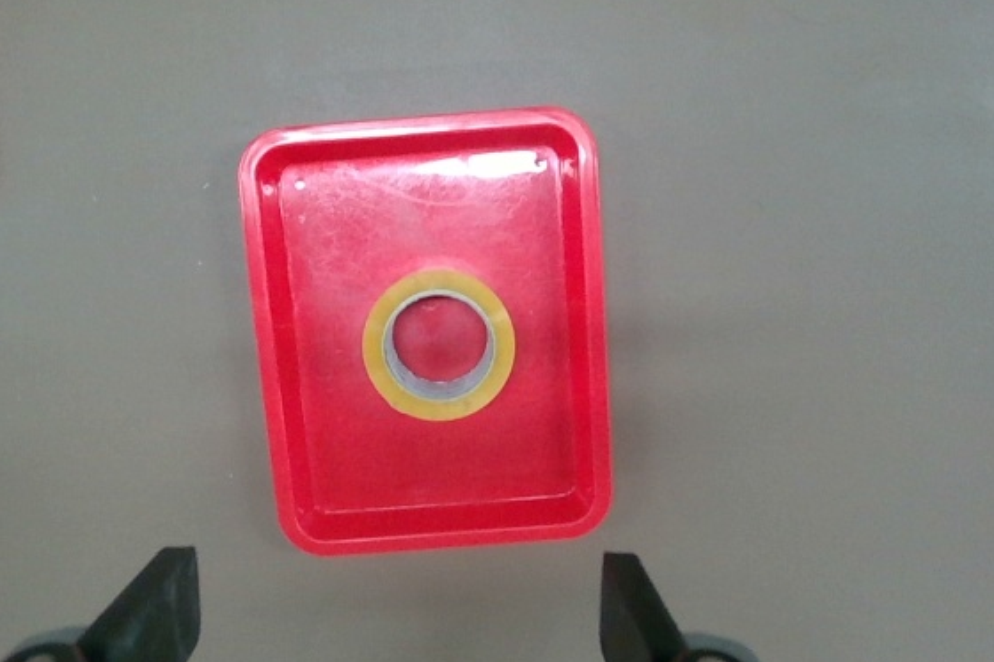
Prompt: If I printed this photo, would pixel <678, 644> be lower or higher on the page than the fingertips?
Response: lower

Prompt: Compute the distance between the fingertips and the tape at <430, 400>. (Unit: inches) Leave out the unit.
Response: 13.5

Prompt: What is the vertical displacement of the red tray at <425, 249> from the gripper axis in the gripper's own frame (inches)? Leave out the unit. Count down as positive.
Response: -2.8

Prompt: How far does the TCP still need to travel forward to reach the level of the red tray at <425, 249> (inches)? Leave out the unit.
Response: 15.2

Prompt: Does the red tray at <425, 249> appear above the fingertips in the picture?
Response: yes

